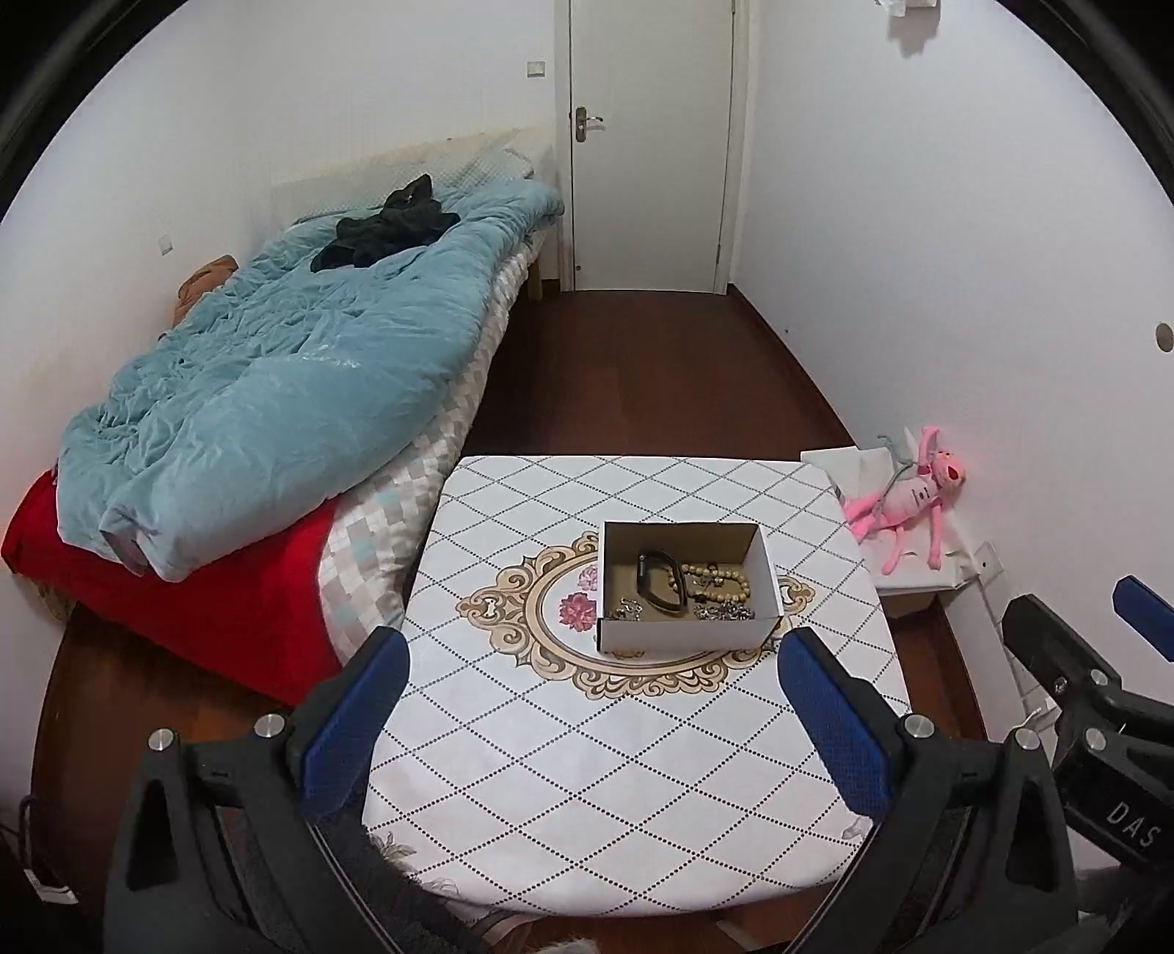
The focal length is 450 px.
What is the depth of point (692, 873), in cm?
27.8
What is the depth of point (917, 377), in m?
0.888
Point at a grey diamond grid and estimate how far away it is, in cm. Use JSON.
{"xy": [536, 796], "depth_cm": 33.3}
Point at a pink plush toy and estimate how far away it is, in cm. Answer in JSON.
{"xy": [902, 501], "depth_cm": 83.0}
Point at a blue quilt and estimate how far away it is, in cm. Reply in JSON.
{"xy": [295, 379], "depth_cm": 50.0}
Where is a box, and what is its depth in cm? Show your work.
Position in the image: (727, 544)
Edges: (689, 654), (690, 523)
Apparent size = √((690 - 689)² + (654 - 523)²) = 131 px
Actual size ≈ 13.8 cm
Depth = focal length · actual size / apparent size = 450 · 13.8 / 131 = 47.4 cm
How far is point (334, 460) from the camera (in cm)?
48.4
